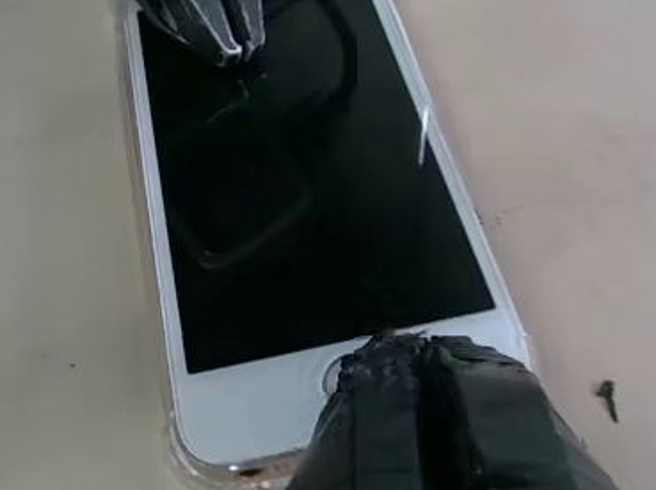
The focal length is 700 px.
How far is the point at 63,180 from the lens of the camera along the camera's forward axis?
14.8 cm

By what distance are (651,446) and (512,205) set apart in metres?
0.053

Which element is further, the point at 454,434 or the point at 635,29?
the point at 635,29

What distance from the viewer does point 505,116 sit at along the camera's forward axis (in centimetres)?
15.5

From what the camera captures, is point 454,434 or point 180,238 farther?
point 180,238

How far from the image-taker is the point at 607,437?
0.117m

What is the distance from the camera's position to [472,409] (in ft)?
0.227

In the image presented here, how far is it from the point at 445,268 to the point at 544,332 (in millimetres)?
22

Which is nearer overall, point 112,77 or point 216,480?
point 216,480

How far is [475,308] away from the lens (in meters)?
0.123

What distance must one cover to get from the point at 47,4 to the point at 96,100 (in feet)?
0.120

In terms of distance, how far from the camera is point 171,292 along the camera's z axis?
0.411 feet

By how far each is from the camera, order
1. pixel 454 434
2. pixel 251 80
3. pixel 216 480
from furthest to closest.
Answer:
pixel 251 80 → pixel 216 480 → pixel 454 434

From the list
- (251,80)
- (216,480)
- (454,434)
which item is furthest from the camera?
(251,80)

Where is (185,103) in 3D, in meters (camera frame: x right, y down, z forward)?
(-0.029, -0.029, 0.147)

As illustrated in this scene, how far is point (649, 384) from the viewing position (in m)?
0.123

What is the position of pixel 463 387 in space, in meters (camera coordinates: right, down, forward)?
(0.014, 0.015, 0.073)

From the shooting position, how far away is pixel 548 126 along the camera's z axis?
0.504 feet

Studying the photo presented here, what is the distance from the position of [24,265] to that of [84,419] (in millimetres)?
36

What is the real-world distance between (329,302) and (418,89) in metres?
0.055

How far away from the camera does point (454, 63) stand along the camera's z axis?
0.534 ft

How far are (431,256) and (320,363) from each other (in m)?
0.029

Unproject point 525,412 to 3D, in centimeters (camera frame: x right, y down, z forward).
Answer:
(2.0, 1.7, 6.9)
